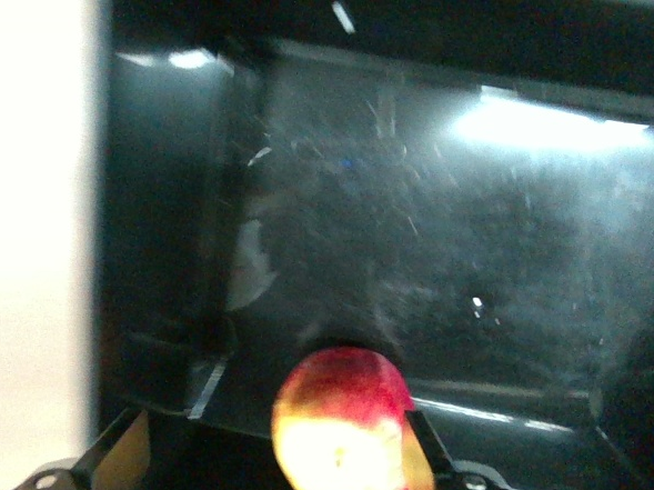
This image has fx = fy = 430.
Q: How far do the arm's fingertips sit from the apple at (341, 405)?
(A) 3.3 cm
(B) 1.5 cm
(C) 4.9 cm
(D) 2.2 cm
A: (A) 3.3 cm
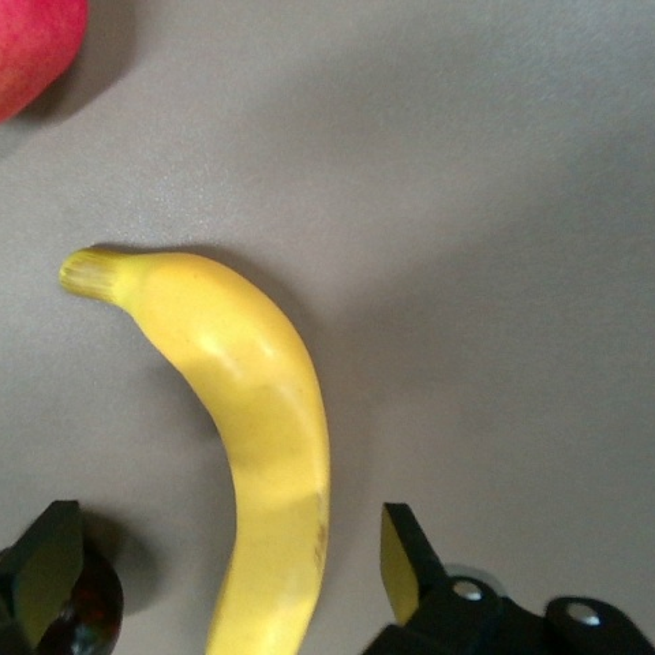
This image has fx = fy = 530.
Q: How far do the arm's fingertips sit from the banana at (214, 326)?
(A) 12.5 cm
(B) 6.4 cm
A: (B) 6.4 cm
